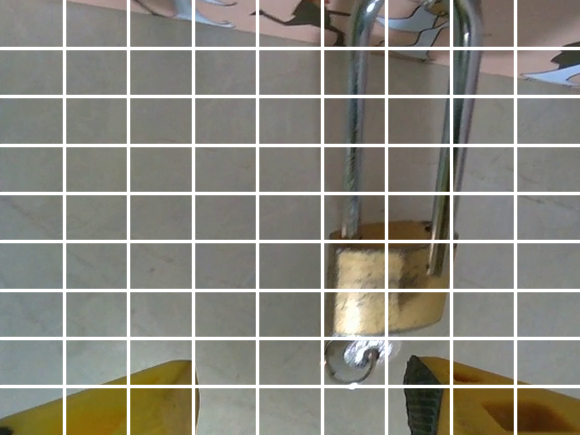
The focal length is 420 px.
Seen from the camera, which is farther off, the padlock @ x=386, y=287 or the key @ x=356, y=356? The key is further.
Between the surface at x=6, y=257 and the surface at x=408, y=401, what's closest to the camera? The surface at x=408, y=401 is the nearer one.
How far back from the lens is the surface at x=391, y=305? Estimated at 97 millimetres.
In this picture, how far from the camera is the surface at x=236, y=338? About 122 millimetres.
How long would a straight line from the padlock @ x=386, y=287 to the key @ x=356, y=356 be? They're about 32 millimetres apart.
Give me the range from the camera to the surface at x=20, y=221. The surface at x=20, y=221 sits about 130 millimetres away.
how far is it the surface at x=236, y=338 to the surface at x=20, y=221 It's about 77 millimetres.
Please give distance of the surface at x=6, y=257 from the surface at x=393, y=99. Around 127 millimetres.
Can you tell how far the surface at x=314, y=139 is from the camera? The surface at x=314, y=139 sits about 118 millimetres away.
